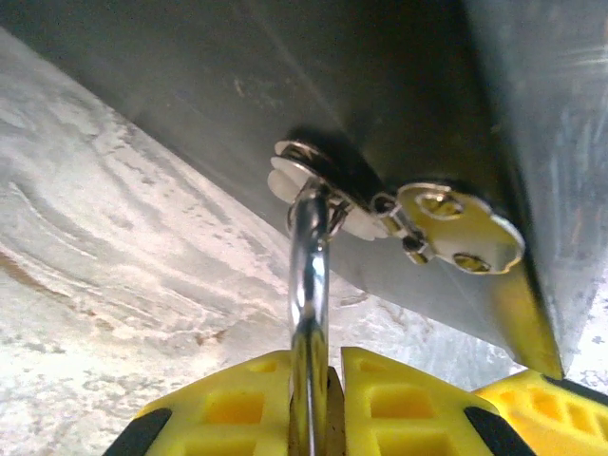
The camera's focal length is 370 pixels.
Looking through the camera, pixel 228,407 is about 2.8 inches away.
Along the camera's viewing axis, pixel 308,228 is 2.4 inches out.
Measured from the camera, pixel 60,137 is 3.1 inches away.
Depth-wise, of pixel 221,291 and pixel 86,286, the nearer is pixel 86,286.
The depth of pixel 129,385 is 4.2 inches.
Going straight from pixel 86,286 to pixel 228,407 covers 1.9 inches.
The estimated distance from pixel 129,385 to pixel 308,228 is 3.2 inches.
